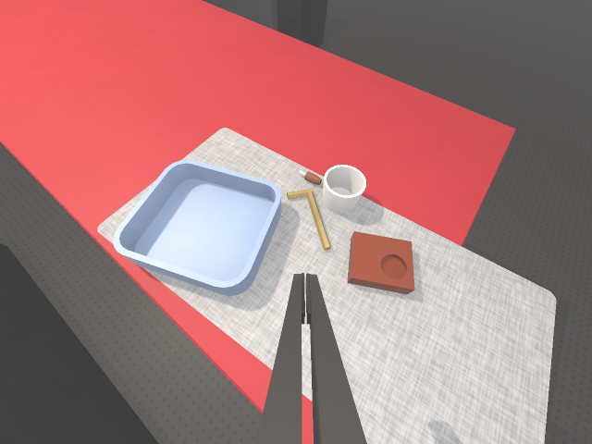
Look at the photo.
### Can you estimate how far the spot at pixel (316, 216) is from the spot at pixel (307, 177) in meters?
0.059 m

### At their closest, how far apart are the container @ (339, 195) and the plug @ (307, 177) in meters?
0.010 m

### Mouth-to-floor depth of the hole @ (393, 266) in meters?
0.005 m

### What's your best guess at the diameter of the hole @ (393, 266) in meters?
0.026 m

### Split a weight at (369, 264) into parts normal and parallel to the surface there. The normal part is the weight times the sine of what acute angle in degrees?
90 deg

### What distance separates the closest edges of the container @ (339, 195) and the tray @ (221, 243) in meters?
0.050 m

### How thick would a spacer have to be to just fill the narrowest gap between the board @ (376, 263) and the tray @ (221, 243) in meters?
0.086 m

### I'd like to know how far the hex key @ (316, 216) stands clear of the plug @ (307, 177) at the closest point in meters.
0.009 m

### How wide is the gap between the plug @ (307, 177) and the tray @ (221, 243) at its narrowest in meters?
0.047 m

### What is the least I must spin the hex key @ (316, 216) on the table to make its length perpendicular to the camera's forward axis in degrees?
77 deg

